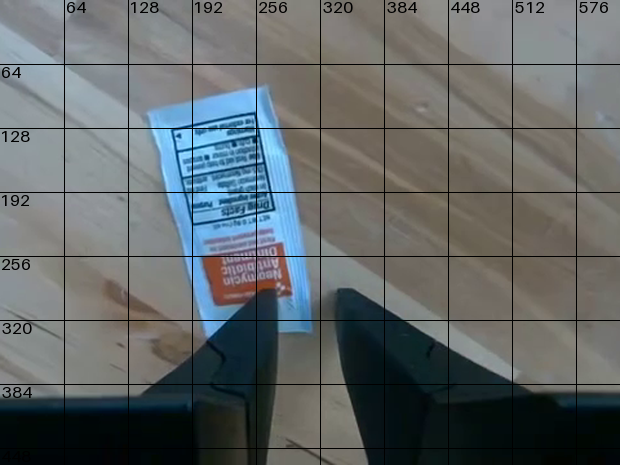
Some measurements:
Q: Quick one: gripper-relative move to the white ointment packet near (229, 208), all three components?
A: 2cm to the left, 3cm up, 0cm back.
